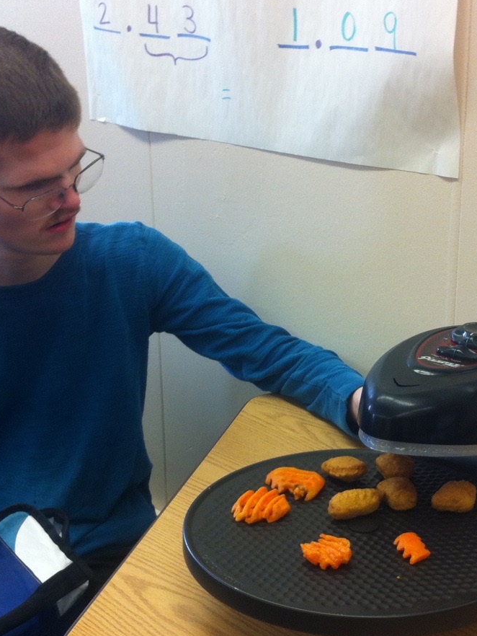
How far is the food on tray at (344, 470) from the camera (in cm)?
79.9
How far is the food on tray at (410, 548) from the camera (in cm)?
69.3
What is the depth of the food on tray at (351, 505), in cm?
74.2
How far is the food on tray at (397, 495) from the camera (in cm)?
75.8
